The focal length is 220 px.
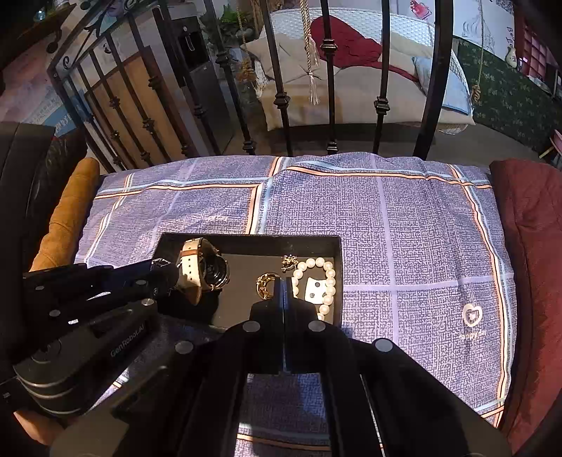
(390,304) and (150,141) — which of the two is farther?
(150,141)

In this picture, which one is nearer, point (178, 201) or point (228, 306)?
point (228, 306)

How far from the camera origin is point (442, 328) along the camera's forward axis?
0.15m

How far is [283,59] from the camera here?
0.90m

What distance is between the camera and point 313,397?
5.86 inches

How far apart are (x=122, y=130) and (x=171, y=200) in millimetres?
596

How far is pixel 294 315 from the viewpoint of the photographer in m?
0.09

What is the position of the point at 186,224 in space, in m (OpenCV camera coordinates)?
(-0.129, -0.004, 0.280)

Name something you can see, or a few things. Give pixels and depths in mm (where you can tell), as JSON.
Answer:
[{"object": "small gold brooch", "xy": [290, 262], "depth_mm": 224}, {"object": "gold ring", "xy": [265, 283]}, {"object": "white earring card", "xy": [313, 288], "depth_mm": 204}, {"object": "black jewelry tray", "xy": [246, 239], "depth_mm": 214}, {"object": "purple cover", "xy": [404, 246], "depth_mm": 215}, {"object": "cream strap", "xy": [204, 271]}]

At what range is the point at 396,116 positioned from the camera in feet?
2.50

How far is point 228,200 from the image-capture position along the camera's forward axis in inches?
11.60

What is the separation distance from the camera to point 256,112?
57.91 inches

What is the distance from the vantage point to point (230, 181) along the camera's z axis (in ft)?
1.03

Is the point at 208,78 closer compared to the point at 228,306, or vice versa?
the point at 228,306

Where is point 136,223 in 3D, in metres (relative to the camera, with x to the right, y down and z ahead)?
(-0.233, -0.006, 0.297)

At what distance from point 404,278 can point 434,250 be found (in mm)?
53

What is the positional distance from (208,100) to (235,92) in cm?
72.4

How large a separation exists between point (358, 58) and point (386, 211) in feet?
3.74
